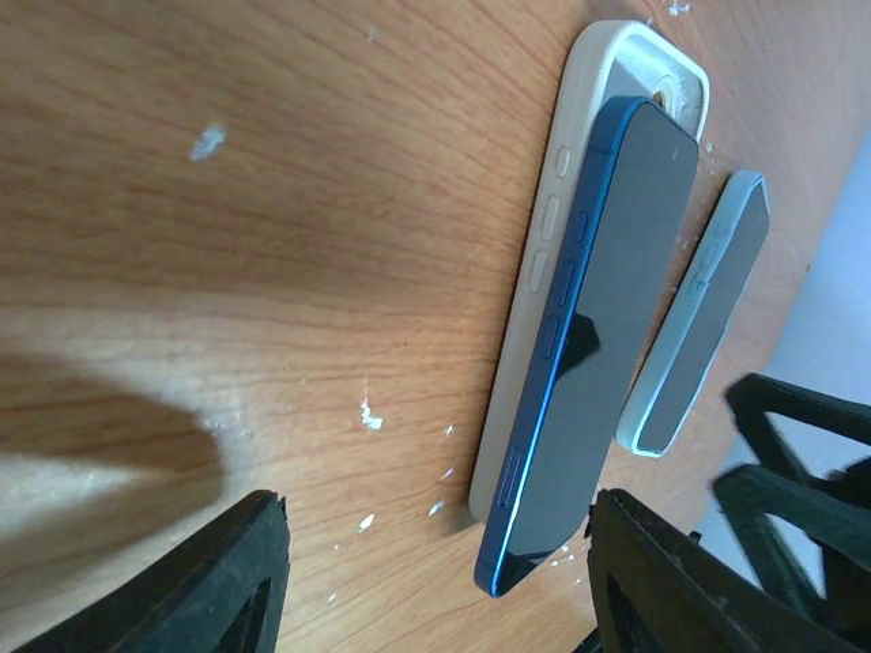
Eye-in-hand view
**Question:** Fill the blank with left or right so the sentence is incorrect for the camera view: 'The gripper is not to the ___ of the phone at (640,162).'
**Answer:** Left.

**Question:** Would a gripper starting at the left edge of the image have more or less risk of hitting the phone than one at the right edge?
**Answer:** Less.

